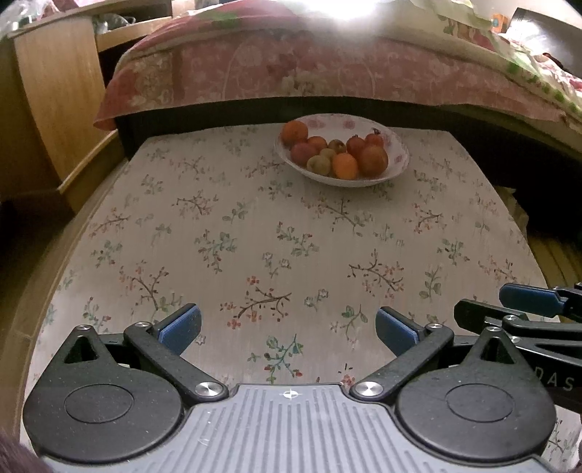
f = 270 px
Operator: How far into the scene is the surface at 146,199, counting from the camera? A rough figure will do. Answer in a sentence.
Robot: The camera depth at the surface at 146,199 is 31 cm.
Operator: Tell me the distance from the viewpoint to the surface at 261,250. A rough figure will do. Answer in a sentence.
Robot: Measured from the camera, the surface at 261,250 is 27 cm away.
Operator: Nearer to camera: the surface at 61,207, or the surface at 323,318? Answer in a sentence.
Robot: In the comparison between the surface at 61,207 and the surface at 323,318, the closer to the camera is the surface at 323,318.
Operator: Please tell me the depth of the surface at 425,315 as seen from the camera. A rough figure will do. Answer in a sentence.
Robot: From the lens, the surface at 425,315 is about 22 cm away.
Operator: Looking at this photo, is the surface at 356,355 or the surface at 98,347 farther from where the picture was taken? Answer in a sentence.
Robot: Measured from the camera, the farther of the surface at 356,355 and the surface at 98,347 is the surface at 356,355.
